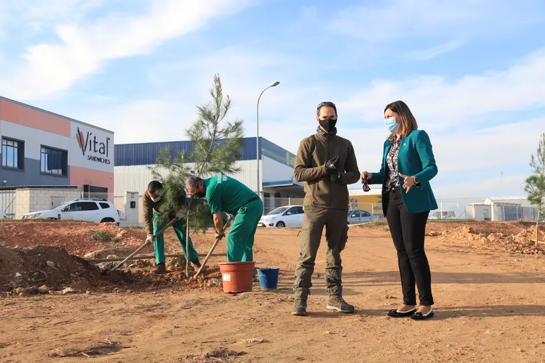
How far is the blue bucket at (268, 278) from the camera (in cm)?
686.3
